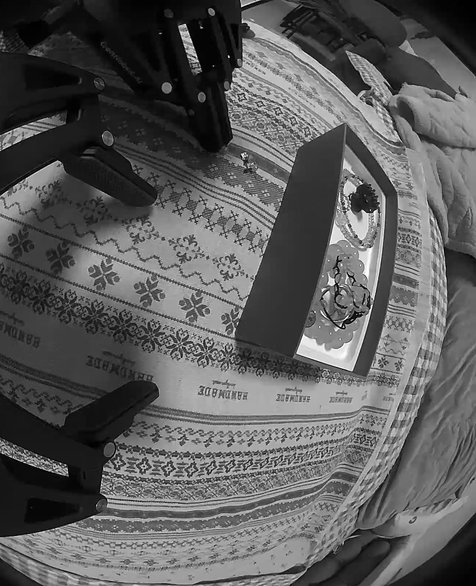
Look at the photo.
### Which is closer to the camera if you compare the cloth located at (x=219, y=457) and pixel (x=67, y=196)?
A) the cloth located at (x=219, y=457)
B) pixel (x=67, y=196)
B

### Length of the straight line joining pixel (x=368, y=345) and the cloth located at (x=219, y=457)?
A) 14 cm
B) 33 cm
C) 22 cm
A

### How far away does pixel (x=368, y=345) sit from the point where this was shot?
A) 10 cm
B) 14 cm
B

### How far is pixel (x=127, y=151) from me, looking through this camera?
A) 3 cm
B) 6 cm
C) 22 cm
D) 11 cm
D

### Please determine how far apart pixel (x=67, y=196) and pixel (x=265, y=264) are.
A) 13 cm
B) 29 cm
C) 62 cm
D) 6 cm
A

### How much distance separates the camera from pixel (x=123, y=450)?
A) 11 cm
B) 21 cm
A

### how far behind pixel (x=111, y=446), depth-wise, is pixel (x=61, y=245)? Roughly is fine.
4 cm.

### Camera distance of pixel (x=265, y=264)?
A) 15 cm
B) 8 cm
A

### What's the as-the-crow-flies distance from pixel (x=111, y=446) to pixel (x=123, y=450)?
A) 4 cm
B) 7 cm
B

